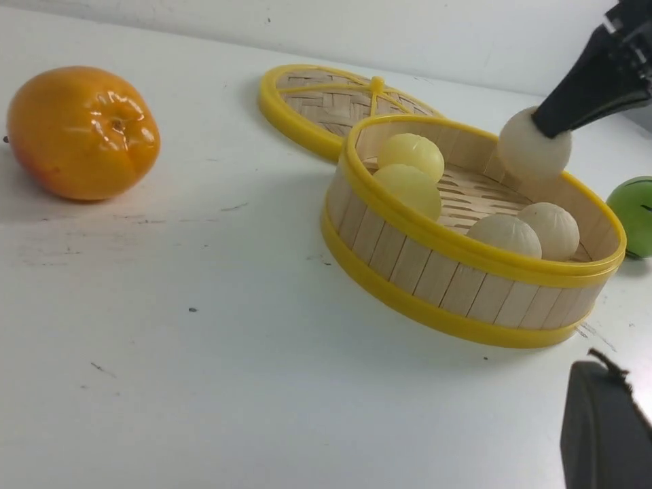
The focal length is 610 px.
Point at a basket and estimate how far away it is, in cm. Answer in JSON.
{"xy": [499, 297], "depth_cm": 37.8}
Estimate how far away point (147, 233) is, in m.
0.377
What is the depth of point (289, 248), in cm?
41.4
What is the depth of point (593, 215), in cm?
49.7
